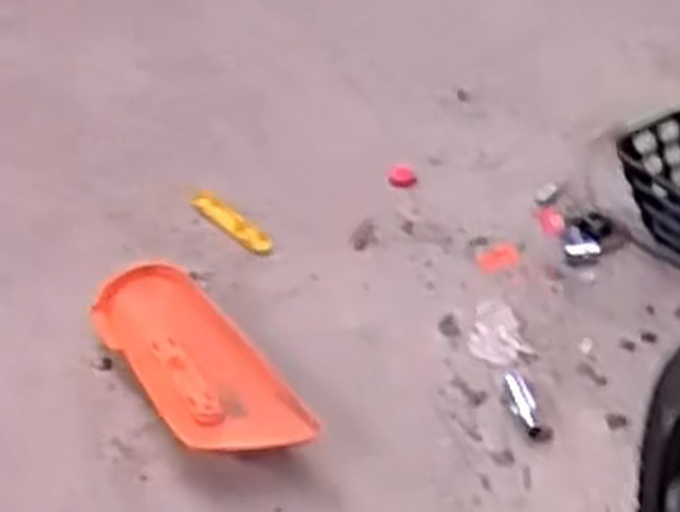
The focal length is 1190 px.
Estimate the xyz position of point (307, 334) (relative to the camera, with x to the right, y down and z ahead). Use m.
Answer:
(-0.034, 0.088, 1.368)

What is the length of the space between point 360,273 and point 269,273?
0.361 feet

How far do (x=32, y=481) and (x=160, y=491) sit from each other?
127 millimetres

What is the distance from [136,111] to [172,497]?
698 millimetres

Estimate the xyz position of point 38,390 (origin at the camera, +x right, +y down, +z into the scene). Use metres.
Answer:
(-0.311, 0.139, 1.309)

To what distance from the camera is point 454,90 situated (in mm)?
1757

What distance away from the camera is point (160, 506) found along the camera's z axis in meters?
1.17

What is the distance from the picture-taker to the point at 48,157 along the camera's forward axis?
1.66 meters

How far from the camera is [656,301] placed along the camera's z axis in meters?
1.34

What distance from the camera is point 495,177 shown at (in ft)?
5.43

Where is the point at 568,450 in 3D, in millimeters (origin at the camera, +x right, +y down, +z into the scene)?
(230, 195, 1189)

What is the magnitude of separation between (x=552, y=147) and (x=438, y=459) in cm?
62.9

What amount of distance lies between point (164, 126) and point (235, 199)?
0.20m

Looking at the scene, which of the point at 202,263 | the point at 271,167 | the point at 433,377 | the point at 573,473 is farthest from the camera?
the point at 271,167

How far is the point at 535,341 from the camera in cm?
134.4

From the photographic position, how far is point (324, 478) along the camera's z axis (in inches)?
46.51

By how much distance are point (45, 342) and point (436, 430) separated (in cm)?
43.8

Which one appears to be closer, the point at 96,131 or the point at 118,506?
the point at 118,506

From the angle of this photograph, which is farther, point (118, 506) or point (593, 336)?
point (593, 336)

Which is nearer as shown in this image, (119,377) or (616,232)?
(119,377)

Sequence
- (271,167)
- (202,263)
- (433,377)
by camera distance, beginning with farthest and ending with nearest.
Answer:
(271,167)
(202,263)
(433,377)

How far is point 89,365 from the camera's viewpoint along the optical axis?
1.31 meters

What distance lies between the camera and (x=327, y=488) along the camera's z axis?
117.4cm
